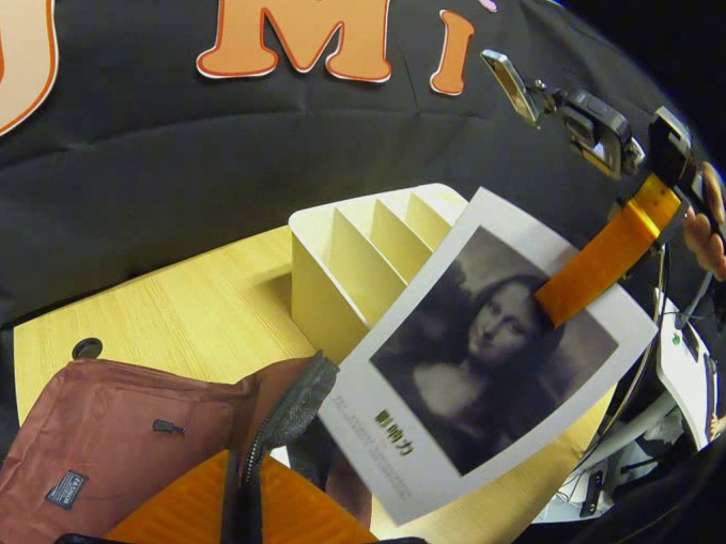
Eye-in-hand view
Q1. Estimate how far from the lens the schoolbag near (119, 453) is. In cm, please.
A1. about 21.5 cm

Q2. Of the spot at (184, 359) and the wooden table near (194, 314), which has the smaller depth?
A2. the spot at (184, 359)

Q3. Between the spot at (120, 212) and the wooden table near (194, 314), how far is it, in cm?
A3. about 22.8 cm

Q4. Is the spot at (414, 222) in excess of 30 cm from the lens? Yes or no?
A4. yes

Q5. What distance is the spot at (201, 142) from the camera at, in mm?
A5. about 425 mm

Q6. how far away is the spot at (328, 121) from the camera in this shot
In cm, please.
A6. about 56.2 cm

